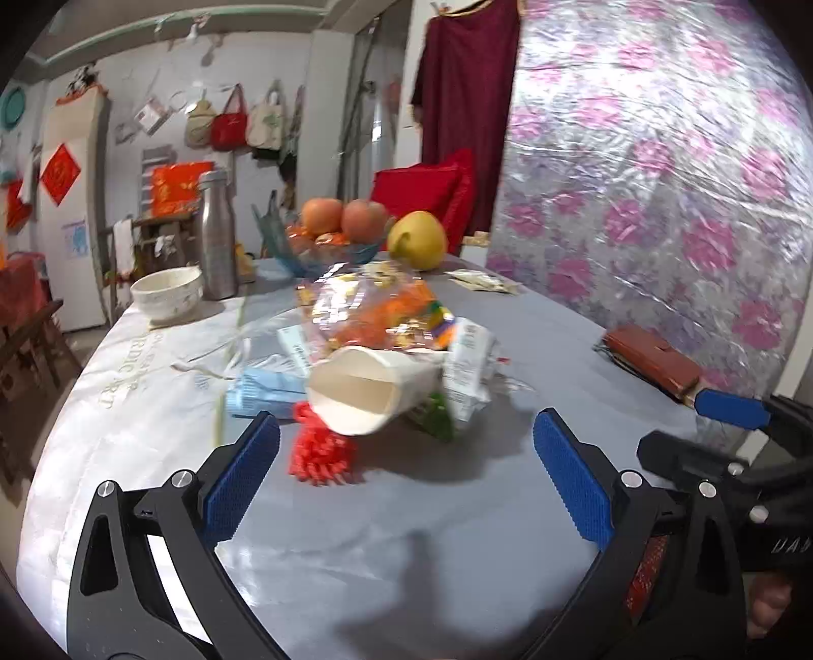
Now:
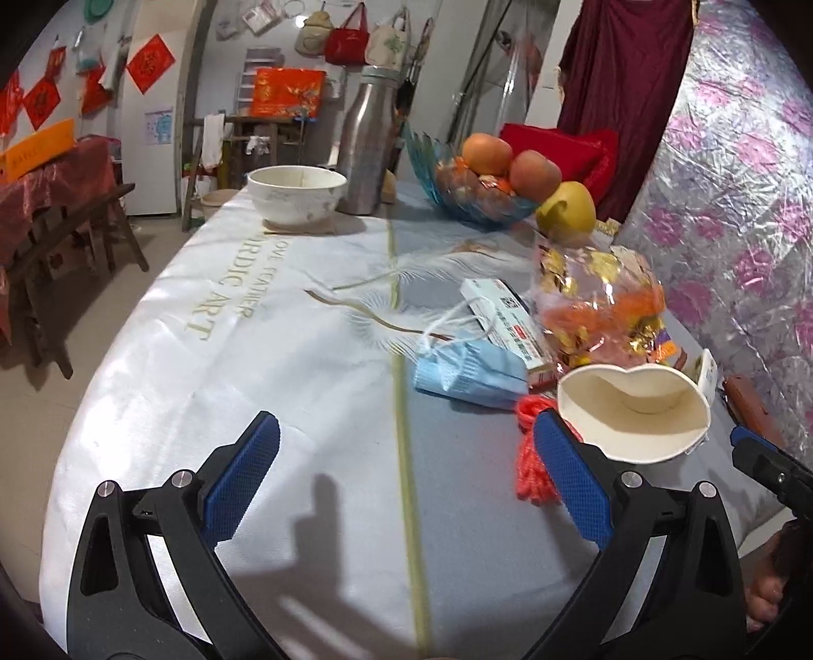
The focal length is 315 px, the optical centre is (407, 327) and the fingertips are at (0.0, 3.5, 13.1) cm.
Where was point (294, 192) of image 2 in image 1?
[160, 294]
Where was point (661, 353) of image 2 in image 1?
[443, 338]
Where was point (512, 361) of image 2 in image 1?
[289, 380]
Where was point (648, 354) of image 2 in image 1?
[422, 343]
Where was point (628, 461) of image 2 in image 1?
[358, 434]
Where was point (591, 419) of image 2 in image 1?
[348, 408]
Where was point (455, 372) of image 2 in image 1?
[240, 396]
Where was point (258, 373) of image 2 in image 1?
[138, 422]
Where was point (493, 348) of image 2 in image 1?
[270, 373]
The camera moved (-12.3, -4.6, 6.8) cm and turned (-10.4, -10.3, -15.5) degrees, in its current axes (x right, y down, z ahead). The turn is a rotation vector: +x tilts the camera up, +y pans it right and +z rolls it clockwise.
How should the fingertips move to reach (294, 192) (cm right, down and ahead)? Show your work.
In image 1: (160, 294)
Lens distortion: too large to triangulate
Depth by eye ≈ 29.4 cm
Right of the camera ≈ -11.9 cm
Down from the camera ≈ -14.2 cm
Offset = (right, down, depth) - fingertips = (-11.9, -14.2, 29.4) - (0.0, 3.5, 13.1) = (-11.9, -17.7, 16.3) cm
Would closing now pinch that exact spot? no
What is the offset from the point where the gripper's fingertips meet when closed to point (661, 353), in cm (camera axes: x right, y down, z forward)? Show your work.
In image 1: (443, 338)
Lens distortion: too large to triangulate
Depth by eye ≈ 18.5 cm
Right of the camera ≈ 19.8 cm
Down from the camera ≈ 2.0 cm
Offset = (right, down, depth) - fingertips = (19.8, 2.0, 18.5) - (0.0, 3.5, 13.1) = (19.8, -1.5, 5.4) cm
Would closing now pinch that exact spot? no
